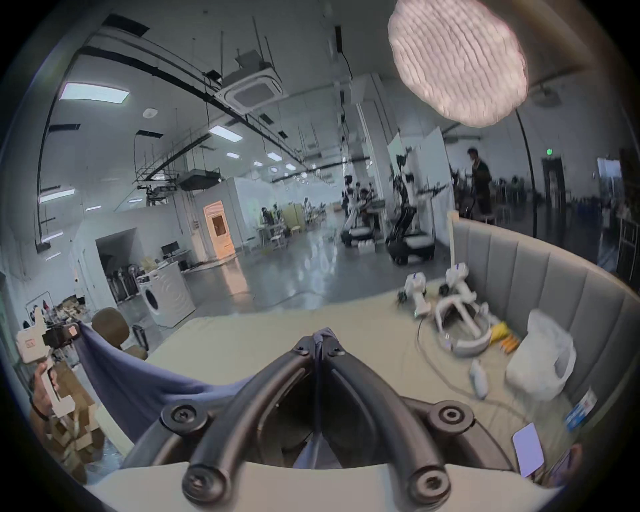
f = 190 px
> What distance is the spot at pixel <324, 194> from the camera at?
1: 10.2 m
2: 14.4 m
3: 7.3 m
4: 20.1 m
3
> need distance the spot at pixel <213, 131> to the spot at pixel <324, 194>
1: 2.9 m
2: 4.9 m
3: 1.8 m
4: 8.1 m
2
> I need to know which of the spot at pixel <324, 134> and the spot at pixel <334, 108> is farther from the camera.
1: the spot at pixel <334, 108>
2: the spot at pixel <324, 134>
2
